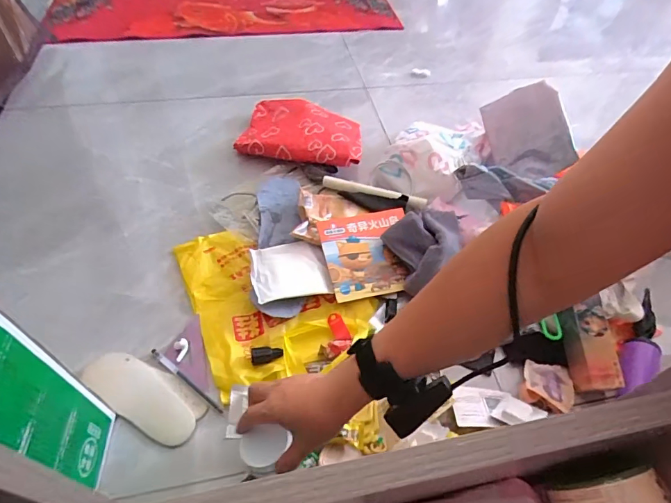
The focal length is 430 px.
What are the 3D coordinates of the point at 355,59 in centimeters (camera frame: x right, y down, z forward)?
(5.7, -53.1, 118.0)

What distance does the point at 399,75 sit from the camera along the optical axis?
1124 mm

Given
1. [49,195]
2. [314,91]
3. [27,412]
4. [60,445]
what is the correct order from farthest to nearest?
[314,91] > [49,195] > [60,445] > [27,412]

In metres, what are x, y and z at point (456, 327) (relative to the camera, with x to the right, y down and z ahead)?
(0.101, 0.064, 0.356)

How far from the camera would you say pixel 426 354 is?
1.212 feet

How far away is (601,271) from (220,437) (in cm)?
45.3

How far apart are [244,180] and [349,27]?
85.5 centimetres

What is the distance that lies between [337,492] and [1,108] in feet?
3.848

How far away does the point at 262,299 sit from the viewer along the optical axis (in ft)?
1.990

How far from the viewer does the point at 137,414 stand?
0.535m

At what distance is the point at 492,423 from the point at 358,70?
3.052 ft

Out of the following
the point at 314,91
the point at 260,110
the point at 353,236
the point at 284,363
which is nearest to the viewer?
the point at 284,363

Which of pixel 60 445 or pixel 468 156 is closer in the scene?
pixel 60 445

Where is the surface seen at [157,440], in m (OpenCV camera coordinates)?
(-0.217, 0.231, 0.520)

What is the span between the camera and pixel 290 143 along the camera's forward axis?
0.824 m

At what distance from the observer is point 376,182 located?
822 millimetres

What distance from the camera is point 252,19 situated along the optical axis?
1341 mm

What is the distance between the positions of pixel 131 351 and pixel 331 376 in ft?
1.081

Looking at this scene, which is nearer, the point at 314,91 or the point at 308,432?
the point at 308,432

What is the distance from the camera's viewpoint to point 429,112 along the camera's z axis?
112.9 cm

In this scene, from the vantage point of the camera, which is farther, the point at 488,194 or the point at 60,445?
the point at 488,194

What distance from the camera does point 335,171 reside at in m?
0.834

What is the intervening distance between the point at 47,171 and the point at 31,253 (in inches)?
7.73
